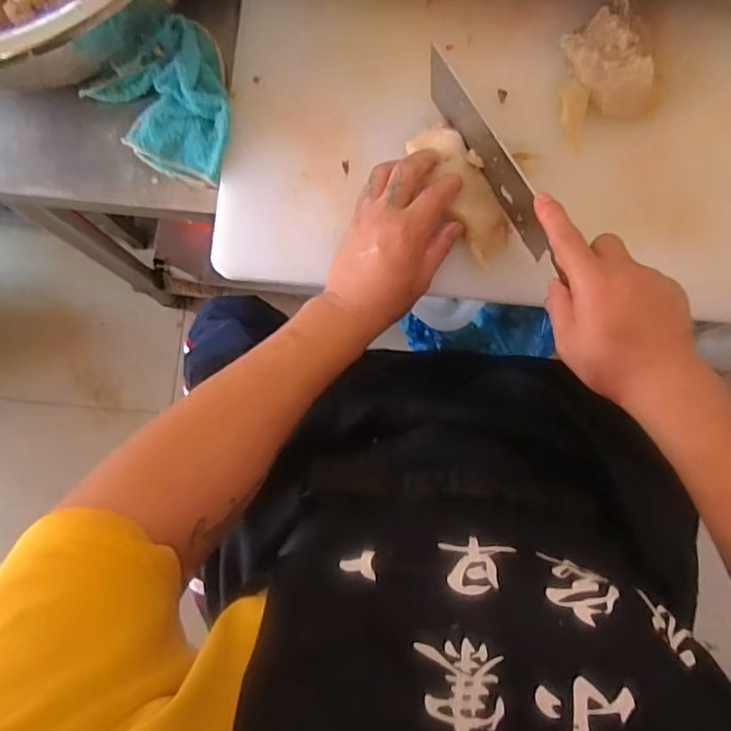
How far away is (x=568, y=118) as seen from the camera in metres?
0.512

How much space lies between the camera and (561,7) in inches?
20.59

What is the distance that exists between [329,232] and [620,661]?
1.309 feet

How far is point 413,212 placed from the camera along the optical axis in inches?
17.46

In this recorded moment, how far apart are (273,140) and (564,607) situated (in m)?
0.455

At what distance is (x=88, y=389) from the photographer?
4.412 ft

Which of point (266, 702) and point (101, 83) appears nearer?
point (266, 702)

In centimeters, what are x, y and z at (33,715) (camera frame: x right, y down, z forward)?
(-12.2, 13.0, 22.6)

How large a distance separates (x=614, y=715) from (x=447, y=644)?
0.078 metres

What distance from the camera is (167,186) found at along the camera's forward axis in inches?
21.50

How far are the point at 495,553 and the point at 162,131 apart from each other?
0.465 m

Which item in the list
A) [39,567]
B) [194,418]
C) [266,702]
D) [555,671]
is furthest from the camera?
[194,418]

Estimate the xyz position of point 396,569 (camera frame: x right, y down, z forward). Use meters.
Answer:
(0.017, 0.103, 0.289)

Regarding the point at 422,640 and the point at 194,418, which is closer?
the point at 422,640

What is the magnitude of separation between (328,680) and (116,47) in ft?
1.760

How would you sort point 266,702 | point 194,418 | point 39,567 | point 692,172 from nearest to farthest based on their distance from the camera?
point 266,702 → point 39,567 → point 194,418 → point 692,172

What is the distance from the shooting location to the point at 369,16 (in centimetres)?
53.0

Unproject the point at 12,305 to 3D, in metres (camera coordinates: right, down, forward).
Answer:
(-0.738, -0.127, 1.290)

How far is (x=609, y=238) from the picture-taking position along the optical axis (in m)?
0.408

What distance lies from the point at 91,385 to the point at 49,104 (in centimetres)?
89.2

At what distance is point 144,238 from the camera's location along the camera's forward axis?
1312 mm

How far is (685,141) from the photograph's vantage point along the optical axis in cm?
50.6

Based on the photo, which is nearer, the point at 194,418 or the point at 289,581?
the point at 289,581
